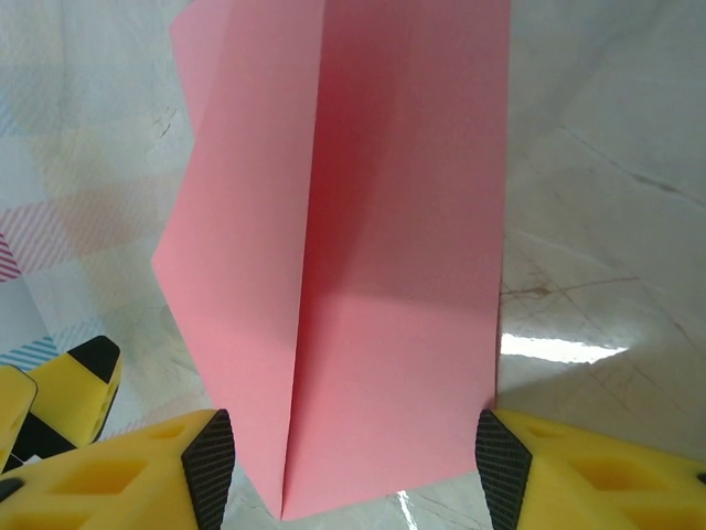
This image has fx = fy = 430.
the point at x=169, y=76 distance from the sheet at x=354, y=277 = 86mm
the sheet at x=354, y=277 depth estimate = 104mm
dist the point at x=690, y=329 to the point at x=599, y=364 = 14mm
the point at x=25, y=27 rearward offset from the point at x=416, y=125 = 122mm
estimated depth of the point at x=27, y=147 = 282mm
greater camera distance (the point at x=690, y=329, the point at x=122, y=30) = The point at x=122, y=30
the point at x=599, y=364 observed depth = 71mm
